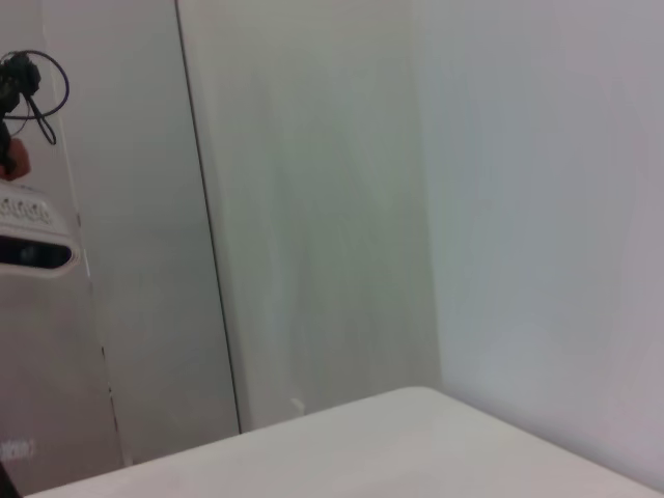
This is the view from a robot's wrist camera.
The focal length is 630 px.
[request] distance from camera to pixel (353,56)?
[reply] 107 centimeters.
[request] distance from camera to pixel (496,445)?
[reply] 57 centimeters.
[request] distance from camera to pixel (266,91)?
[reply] 135 centimeters.
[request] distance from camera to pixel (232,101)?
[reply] 150 centimeters.
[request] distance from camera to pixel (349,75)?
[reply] 108 centimeters.
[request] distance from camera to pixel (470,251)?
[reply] 63 centimeters.
